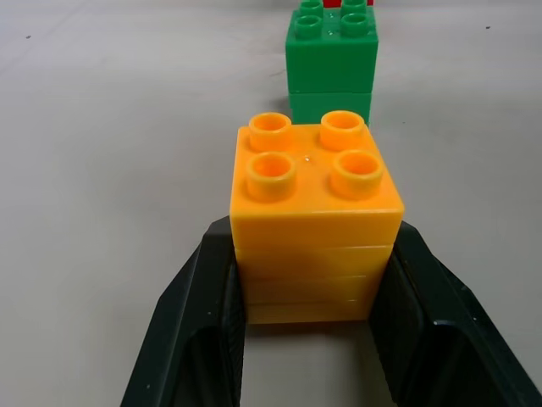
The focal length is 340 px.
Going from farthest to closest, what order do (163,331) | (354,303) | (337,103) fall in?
(337,103)
(354,303)
(163,331)

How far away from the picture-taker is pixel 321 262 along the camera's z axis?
0.226 ft

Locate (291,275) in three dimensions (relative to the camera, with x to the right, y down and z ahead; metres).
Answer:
(0.004, 0.015, 0.071)

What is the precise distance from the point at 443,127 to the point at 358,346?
0.105 meters

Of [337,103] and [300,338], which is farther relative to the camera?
[337,103]

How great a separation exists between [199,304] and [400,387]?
4.3cm

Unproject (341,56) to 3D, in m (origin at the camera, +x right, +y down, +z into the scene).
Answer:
(0.025, -0.053, 0.119)

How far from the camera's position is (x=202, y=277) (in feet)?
0.208

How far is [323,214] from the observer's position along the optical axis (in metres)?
0.062

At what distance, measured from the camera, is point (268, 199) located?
0.064 meters

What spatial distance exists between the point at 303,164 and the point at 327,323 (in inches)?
1.55

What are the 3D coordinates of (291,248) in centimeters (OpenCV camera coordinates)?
(0.4, 0.9, 6.7)

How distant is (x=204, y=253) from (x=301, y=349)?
1.34 inches

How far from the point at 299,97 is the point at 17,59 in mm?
212

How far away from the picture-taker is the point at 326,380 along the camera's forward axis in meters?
0.076

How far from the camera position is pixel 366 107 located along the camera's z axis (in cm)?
13.3

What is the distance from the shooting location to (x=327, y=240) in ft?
0.214

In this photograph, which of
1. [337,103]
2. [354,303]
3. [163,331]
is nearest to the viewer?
[163,331]

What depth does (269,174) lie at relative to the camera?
70 mm

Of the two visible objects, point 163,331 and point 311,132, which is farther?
point 311,132

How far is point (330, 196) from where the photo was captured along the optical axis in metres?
0.065

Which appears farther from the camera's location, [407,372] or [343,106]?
[343,106]
